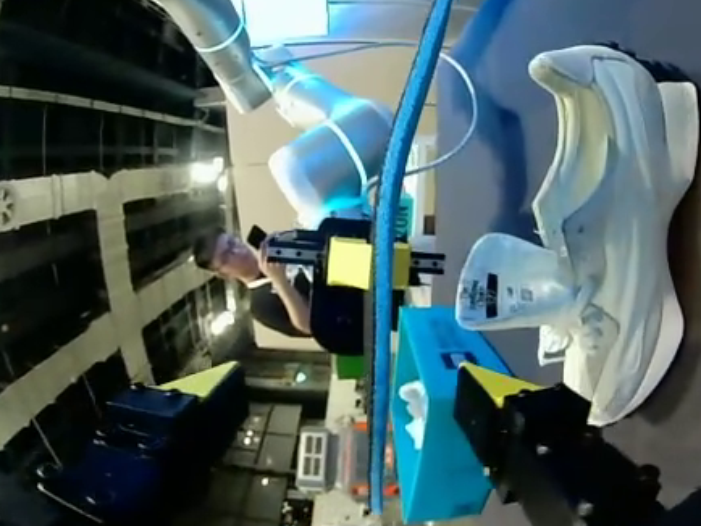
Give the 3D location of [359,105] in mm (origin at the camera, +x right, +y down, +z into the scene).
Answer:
(12, -207, 416)

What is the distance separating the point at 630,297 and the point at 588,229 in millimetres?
57

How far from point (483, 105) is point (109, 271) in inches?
195.58

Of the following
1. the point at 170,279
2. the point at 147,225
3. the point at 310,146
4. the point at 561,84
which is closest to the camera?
the point at 561,84

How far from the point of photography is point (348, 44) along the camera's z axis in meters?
1.833

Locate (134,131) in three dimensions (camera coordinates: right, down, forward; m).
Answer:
(-3.244, -1.910, 4.093)

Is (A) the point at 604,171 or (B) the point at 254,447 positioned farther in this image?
(B) the point at 254,447

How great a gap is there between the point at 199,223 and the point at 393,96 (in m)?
5.201

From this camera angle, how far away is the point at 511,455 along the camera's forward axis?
0.067 m

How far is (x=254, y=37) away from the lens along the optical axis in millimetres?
1646

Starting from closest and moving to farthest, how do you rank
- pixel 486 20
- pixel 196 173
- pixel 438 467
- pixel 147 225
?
pixel 438 467 → pixel 486 20 → pixel 147 225 → pixel 196 173

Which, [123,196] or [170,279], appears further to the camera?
[170,279]

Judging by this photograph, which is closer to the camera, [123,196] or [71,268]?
[71,268]

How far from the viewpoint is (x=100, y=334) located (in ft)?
12.301

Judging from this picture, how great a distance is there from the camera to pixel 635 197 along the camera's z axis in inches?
5.70

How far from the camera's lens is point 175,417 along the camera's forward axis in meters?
0.065

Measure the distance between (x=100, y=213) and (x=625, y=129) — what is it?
16.558 ft

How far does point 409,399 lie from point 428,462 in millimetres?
313

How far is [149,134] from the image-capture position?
442.9 cm

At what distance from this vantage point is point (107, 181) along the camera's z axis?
3.730 metres

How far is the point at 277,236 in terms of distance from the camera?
25.4cm

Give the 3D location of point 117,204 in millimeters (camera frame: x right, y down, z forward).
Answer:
(-3323, -778, 3985)

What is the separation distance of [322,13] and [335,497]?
312.20 inches
